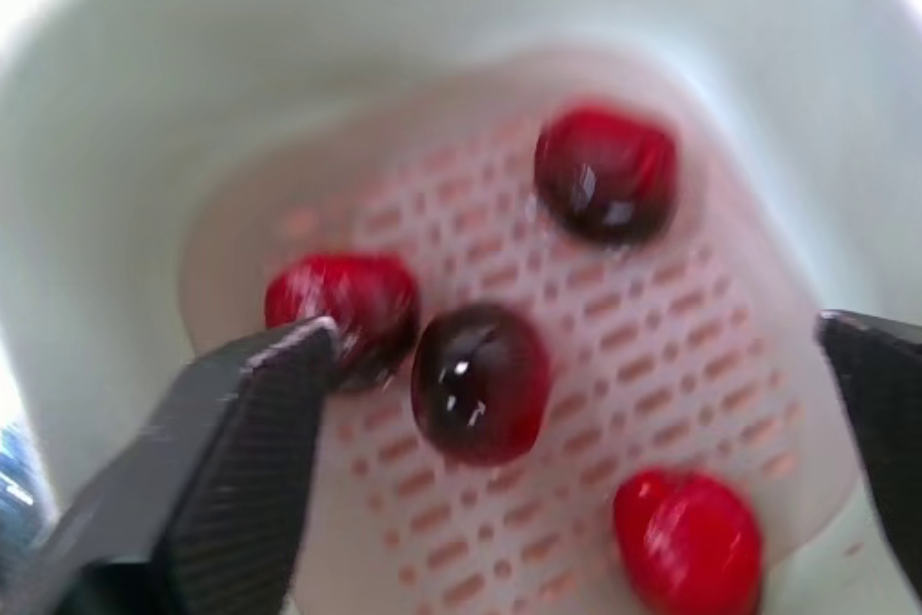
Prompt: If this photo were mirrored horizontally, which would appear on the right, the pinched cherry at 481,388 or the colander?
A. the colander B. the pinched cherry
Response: A.

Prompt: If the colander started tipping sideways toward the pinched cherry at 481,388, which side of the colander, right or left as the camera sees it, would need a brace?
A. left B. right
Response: B.

